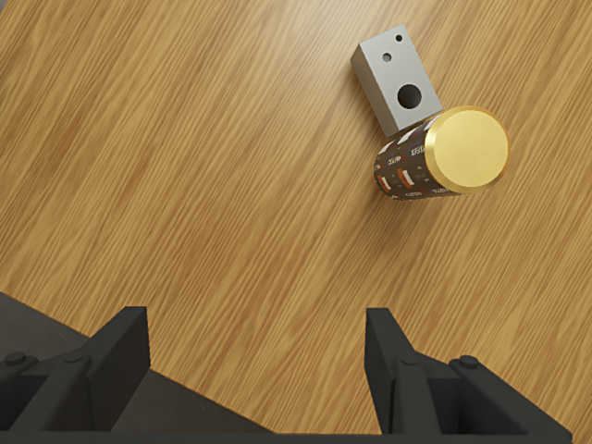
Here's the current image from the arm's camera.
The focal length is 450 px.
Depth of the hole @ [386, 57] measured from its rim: 0.005 m
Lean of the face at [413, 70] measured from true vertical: 90 degrees
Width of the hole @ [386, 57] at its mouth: 0.007 m
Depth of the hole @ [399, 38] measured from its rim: 0.008 m
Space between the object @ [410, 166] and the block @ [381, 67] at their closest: 0.005 m
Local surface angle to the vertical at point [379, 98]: 1 degree
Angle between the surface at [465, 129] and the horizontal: 0 degrees
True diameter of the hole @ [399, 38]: 0.006 m
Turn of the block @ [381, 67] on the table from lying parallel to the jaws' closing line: 64 degrees
